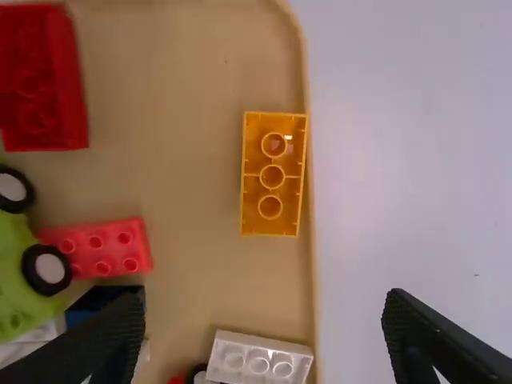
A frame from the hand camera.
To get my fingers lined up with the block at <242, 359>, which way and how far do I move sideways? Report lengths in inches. left by 0.5
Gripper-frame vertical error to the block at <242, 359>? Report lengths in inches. down by 4.3
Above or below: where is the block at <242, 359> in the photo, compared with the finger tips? below
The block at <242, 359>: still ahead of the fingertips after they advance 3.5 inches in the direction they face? no
